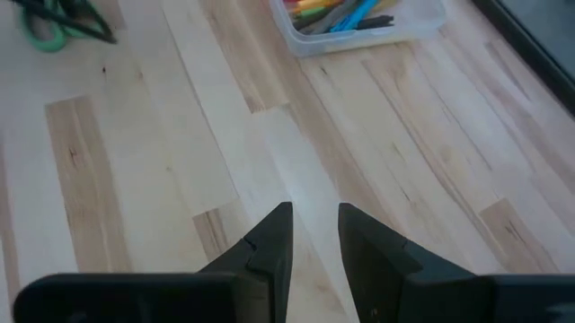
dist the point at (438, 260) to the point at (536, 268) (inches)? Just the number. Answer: 12.5
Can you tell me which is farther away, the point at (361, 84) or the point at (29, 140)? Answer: point at (361, 84)
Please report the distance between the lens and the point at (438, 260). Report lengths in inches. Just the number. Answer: 2.5
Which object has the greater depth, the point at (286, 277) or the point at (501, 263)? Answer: point at (501, 263)
